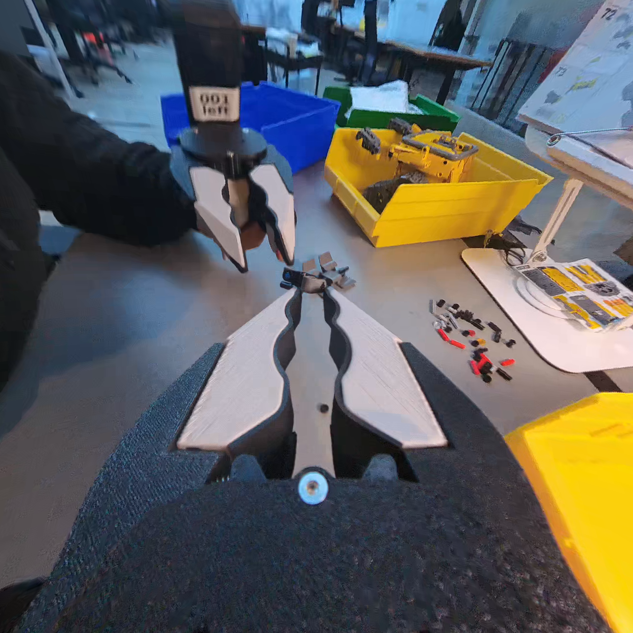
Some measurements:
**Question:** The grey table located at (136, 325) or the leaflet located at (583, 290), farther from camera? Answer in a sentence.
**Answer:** Of the grey table located at (136, 325) and the leaflet located at (583, 290), the more distant from the viewpoint is the leaflet.

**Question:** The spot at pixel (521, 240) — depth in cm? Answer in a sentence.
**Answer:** The picture puts the spot at pixel (521, 240) at a depth of 48.0 cm.

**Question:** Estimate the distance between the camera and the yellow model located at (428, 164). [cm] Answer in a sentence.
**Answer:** The distance from the camera to the yellow model located at (428, 164) is 38.6 cm.

